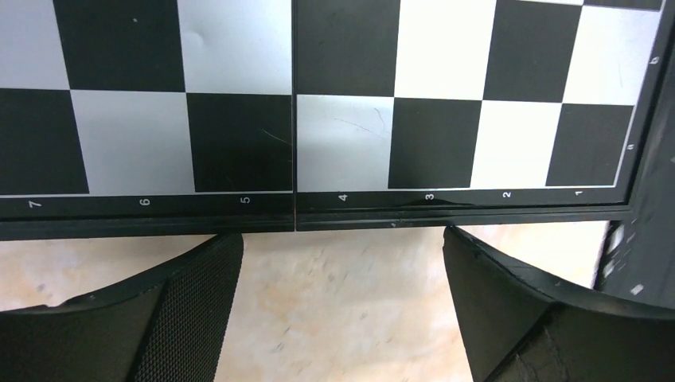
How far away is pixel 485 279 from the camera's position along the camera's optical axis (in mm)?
105

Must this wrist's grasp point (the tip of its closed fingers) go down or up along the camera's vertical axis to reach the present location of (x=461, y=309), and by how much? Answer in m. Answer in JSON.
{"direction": "down", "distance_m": 0.025}

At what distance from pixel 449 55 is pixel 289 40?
2.50 inches

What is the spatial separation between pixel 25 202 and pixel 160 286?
0.090 metres

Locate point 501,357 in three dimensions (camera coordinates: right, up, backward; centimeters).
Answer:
(4.4, -4.6, -9.4)

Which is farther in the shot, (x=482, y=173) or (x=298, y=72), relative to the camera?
(x=482, y=173)

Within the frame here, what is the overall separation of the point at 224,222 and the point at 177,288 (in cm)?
5.5

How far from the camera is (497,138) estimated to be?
152mm

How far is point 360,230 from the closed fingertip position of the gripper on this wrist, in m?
0.016

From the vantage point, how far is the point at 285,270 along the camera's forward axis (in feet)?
0.531

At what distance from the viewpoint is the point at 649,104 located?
0.524 feet

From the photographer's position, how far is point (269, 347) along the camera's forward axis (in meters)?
0.172

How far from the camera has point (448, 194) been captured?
0.157 metres

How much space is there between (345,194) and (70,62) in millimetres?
110

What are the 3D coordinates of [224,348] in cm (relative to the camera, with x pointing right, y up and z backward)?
(-5.8, -7.8, -16.8)

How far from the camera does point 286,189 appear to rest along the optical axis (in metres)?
0.143

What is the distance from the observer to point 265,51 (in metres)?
0.127

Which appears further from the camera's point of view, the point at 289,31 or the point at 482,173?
the point at 482,173

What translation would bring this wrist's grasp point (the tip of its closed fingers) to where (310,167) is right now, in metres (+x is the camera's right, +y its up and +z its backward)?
(-0.014, 0.029, 0.007)

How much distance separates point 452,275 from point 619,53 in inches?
4.83

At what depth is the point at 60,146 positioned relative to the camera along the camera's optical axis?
124 millimetres

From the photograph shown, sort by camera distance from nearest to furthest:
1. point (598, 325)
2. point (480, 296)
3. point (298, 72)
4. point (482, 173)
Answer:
point (598, 325)
point (480, 296)
point (298, 72)
point (482, 173)

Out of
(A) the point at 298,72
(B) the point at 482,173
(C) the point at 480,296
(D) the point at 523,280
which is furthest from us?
(B) the point at 482,173

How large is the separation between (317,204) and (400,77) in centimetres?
6.2

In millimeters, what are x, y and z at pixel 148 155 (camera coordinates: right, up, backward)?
(-75, 14, -131)

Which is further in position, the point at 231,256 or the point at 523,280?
the point at 231,256

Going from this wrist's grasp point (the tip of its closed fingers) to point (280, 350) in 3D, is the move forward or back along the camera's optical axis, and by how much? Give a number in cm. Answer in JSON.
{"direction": "forward", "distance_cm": 2.5}
